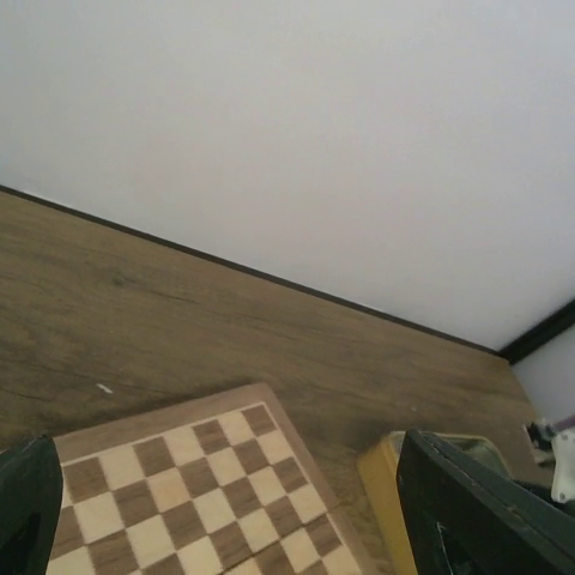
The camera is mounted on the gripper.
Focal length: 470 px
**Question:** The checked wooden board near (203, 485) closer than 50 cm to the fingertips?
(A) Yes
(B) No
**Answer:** (A)

